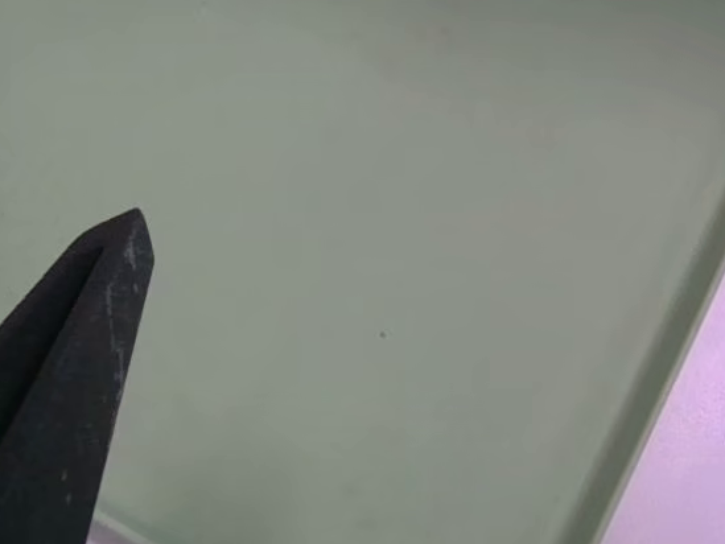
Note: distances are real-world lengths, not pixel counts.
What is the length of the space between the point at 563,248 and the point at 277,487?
123 mm

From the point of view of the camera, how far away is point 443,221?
0.934 feet

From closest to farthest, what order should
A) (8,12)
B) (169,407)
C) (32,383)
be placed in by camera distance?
(32,383) < (169,407) < (8,12)

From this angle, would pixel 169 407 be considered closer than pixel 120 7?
Yes

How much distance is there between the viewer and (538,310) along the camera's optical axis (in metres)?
0.281

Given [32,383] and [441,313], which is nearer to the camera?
[32,383]

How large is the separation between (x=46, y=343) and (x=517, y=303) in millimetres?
204

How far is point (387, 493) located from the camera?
0.259 meters

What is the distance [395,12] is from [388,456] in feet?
0.508

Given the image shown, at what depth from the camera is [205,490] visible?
0.828ft

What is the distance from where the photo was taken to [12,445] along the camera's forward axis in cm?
8.1

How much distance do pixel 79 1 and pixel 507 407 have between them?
195 millimetres

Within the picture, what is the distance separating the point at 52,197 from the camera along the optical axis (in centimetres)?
27.0

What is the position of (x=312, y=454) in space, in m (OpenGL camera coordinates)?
(-0.015, -0.055, -0.259)

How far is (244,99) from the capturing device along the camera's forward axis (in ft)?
0.942

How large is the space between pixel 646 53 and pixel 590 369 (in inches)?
4.85

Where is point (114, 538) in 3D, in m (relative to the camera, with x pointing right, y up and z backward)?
(-0.071, -0.076, -0.248)

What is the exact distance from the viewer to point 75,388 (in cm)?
9.4

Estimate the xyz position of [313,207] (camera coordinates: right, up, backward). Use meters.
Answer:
(-0.015, 0.021, -0.280)

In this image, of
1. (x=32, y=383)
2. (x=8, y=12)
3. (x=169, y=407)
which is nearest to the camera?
(x=32, y=383)

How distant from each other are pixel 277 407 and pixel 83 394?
6.60 inches

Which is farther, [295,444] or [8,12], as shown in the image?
[8,12]

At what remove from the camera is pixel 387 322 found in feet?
0.896
